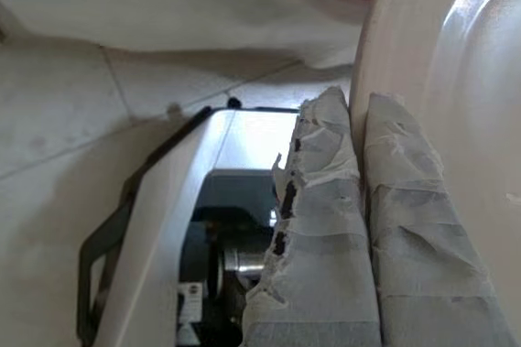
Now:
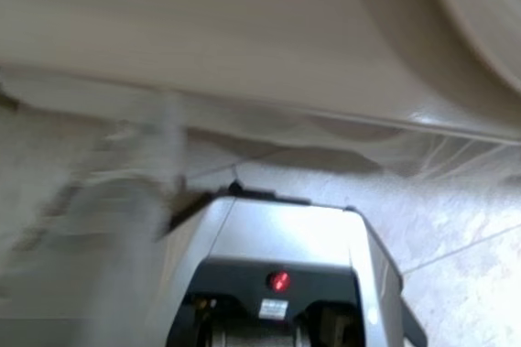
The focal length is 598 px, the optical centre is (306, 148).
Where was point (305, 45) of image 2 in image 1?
out of view
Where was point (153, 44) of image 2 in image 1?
out of view
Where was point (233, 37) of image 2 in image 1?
out of view
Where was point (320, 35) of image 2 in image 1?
out of view
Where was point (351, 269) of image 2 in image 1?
hidden
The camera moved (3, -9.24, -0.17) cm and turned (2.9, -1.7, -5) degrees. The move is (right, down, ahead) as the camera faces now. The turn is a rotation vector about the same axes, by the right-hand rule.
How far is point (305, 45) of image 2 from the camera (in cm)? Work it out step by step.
Match in image 1: out of view, so can't triangulate
Depth ~ 21.8 cm
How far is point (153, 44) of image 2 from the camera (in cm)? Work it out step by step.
Match in image 1: out of view, so can't triangulate
Depth ~ 20.0 cm
